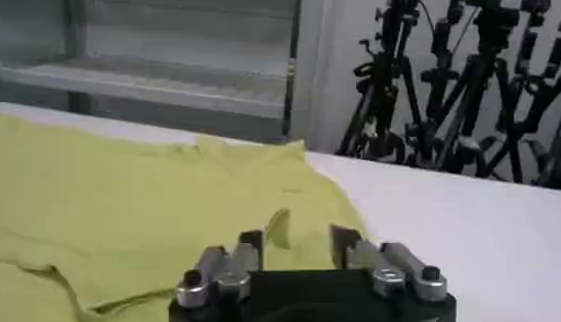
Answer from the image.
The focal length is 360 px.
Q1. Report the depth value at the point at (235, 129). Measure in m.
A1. 1.382 m.

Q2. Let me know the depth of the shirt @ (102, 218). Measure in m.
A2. 0.323 m.

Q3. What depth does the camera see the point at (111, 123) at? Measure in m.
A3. 0.554 m.

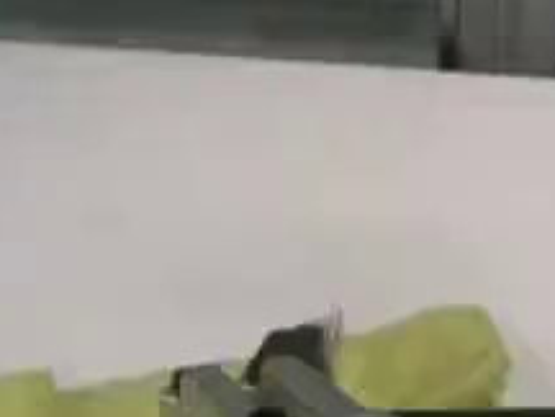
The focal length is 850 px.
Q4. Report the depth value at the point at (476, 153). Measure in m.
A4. 0.320 m.

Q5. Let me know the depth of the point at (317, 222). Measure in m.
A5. 0.295 m.

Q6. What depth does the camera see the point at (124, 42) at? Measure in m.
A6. 1.376 m.

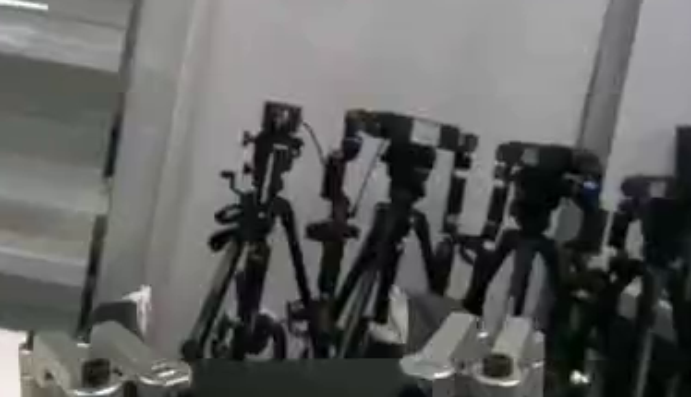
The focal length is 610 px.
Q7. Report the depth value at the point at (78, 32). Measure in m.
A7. 1.290 m.

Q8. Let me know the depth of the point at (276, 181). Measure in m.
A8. 1.016 m.

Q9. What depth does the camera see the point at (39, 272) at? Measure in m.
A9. 0.936 m.

